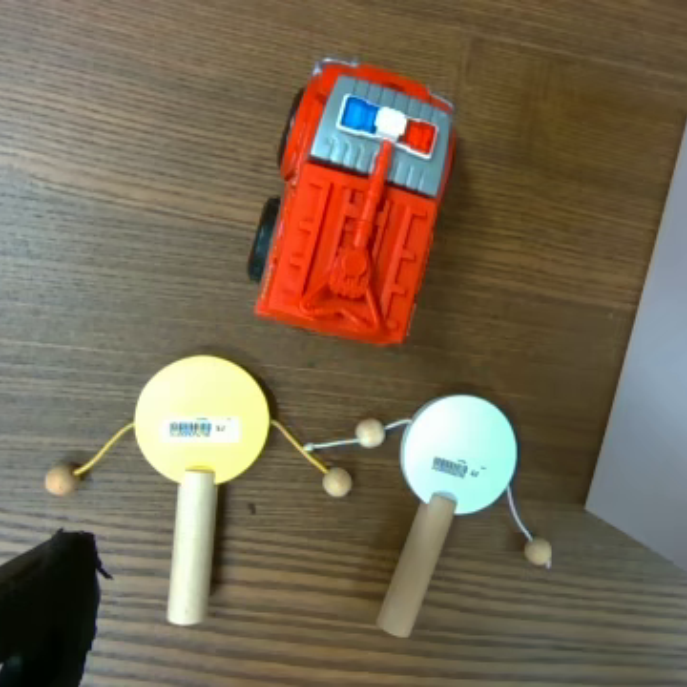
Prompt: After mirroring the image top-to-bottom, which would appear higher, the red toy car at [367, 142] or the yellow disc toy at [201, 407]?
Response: the yellow disc toy

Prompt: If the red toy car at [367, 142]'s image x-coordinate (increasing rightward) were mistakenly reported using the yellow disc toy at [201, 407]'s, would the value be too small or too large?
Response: too small

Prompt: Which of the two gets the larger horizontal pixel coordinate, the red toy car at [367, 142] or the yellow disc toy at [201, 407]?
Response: the red toy car

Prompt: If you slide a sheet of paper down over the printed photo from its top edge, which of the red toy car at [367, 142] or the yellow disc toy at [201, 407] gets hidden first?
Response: the red toy car

